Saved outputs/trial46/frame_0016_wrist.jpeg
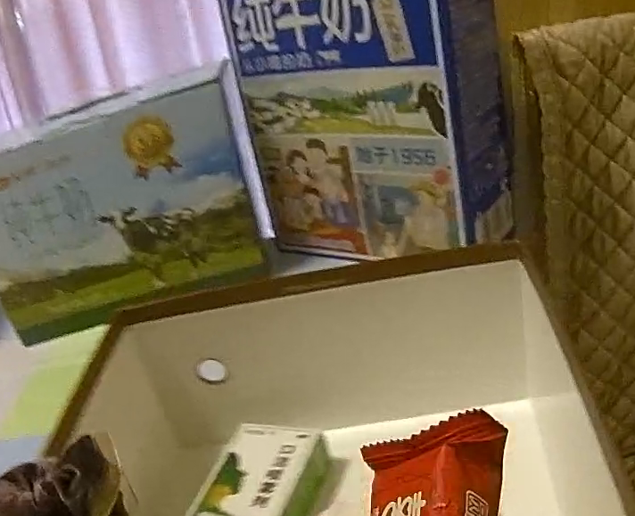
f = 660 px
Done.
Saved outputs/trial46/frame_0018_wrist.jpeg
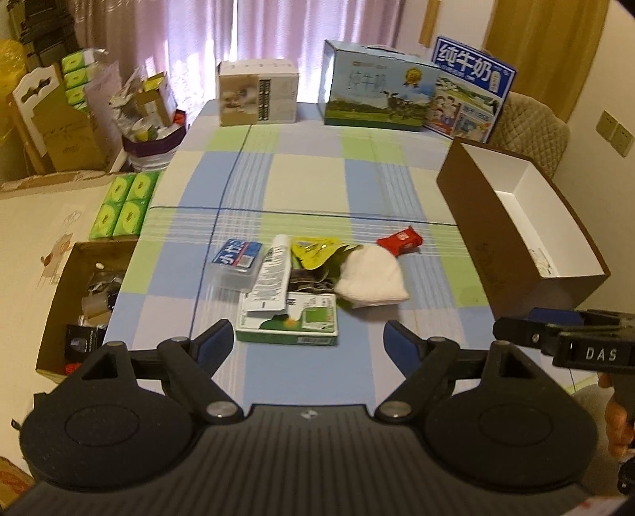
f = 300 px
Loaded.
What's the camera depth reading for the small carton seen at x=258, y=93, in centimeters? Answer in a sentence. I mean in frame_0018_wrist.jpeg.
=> The camera is separated from the small carton seen at x=258, y=93 by 58.4 cm.
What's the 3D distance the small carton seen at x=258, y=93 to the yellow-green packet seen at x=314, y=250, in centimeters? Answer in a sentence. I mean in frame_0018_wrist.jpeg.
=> The Euclidean distance from the small carton seen at x=258, y=93 to the yellow-green packet seen at x=314, y=250 measures 42.0 cm.
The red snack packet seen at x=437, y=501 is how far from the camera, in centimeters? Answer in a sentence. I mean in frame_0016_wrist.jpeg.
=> The z-distance from the camera to the red snack packet seen at x=437, y=501 is 12.2 cm.
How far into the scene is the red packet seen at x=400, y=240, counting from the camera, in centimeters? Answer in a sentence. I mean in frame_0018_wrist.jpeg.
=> The distance from the camera to the red packet seen at x=400, y=240 is 43.6 cm.
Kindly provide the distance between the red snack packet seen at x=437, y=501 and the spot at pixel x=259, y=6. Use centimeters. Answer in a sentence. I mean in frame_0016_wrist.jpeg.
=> The spot at pixel x=259, y=6 lies at a distance from the red snack packet seen at x=437, y=501 of about 51.5 cm.
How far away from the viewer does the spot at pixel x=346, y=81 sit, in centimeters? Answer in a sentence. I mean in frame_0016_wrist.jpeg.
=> The spot at pixel x=346, y=81 has a depth from the camera of 53.9 cm.
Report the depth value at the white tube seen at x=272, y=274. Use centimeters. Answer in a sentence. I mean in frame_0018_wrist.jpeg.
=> Relative to the camera, the white tube seen at x=272, y=274 sits at a depth of 35.7 cm.
